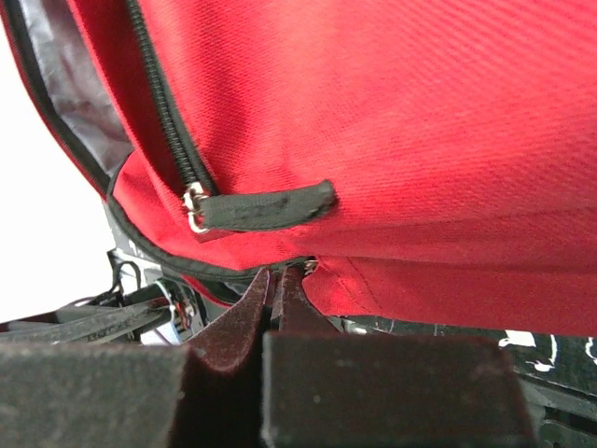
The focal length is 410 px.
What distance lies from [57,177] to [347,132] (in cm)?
82.2

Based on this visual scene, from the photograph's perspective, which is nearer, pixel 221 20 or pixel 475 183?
pixel 475 183

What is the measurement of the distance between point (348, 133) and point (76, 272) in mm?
841

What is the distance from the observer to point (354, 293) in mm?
186

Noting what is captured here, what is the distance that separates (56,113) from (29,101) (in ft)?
1.80

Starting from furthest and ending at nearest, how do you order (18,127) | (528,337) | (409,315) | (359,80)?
(18,127) > (528,337) > (409,315) > (359,80)

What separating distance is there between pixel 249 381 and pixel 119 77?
4.11 inches

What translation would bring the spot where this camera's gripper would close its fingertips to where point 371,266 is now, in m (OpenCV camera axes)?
(0.038, -0.002, 0.017)

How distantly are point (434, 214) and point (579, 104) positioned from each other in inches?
1.26

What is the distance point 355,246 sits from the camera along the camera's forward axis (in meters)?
0.12

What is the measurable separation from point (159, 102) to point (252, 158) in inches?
1.26

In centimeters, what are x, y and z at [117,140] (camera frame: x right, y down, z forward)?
(-13.9, -6.4, 30.9)

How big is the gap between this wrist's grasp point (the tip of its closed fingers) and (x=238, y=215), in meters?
0.04

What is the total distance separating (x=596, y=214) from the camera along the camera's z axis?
3.03 inches

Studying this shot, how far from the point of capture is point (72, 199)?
0.78m

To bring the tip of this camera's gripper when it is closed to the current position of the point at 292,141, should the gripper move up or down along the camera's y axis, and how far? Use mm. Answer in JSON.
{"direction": "up", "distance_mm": 41}

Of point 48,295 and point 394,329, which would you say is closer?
point 394,329

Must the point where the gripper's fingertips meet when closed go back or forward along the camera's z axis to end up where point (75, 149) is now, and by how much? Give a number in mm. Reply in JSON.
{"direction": "forward", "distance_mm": 149}

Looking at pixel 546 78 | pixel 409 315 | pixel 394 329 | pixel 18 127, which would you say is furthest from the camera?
pixel 18 127

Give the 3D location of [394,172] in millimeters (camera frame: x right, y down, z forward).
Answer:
(20, -11, 83)

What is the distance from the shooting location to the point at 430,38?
0.230 ft

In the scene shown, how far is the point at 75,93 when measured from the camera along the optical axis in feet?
1.00

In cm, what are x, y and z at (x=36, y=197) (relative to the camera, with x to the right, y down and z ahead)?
(-48.5, -4.9, 74.4)

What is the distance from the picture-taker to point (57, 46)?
0.30 m

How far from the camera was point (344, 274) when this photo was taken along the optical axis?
0.585ft

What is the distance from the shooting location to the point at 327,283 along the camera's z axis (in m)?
0.19

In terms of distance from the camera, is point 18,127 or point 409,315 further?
point 18,127
